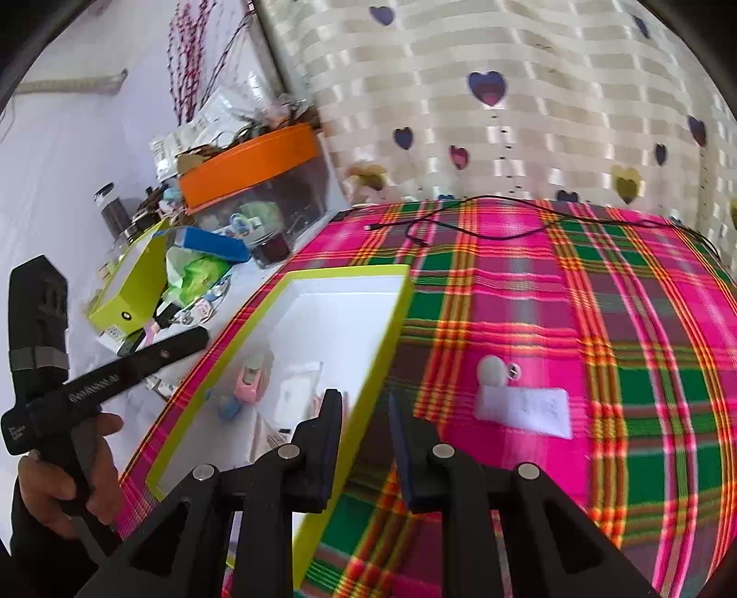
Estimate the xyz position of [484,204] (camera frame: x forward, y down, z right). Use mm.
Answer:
(419, -202, 201)

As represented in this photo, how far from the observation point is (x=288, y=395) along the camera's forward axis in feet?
0.712

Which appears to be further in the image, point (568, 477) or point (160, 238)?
point (160, 238)

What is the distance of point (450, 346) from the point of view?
0.224 metres

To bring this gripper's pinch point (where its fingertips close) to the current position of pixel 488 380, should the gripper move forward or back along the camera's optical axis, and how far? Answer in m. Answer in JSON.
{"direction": "forward", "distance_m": 0.041}

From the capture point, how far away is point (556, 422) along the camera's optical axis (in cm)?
14.4

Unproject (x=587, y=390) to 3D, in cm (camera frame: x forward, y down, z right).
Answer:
(15.3, 4.8, 15.9)

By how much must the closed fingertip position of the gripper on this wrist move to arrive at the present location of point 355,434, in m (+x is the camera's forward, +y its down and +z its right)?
(0.043, 0.034, -0.007)

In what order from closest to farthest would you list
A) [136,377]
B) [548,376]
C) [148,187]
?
[136,377] → [548,376] → [148,187]

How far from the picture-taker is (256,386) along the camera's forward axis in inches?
8.92

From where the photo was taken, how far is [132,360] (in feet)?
0.389

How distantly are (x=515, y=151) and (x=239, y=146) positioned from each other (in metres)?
0.456

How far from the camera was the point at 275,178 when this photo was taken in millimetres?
441

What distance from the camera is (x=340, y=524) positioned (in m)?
0.142

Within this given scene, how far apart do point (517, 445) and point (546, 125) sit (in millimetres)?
469

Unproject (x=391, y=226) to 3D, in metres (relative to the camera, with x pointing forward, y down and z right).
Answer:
(0.442, -0.159, 0.043)

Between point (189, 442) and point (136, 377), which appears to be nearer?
point (136, 377)

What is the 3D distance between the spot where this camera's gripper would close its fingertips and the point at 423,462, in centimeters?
5.6

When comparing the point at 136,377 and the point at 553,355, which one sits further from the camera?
the point at 553,355

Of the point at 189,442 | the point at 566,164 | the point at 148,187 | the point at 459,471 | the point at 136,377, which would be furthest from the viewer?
the point at 148,187

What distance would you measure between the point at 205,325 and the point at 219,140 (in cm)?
31.4

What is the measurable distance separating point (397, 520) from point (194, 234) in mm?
499

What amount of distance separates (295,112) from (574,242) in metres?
0.498

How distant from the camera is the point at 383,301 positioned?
0.288m

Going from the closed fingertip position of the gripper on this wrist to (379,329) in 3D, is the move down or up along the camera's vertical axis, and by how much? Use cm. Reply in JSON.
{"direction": "up", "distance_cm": 3.1}

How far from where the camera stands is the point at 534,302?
230 millimetres

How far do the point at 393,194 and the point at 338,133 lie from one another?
0.161m
